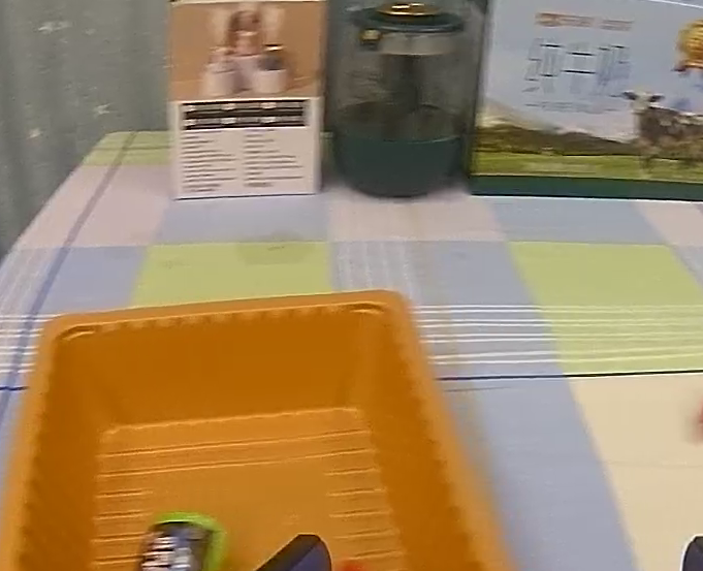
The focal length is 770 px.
Which is at a greater distance from the camera, the spot at pixel <383, 25> or the spot at pixel <490, 556>?
=> The spot at pixel <383, 25>.
Say the depth of the spot at pixel <296, 59>. Measure in centimetres.
=> ~64.8cm.
What distance separates the spot at pixel <453, 558> from the camera in centimetres?
=> ~31.6cm.
How much distance separates the camera from the spot at pixel <682, 356> in centimetres?
=> ~51.1cm.
how far apart the spot at pixel <280, 148> and the spot at pixel <383, 25>
Measure in centimetres.
=> ~14.1cm.
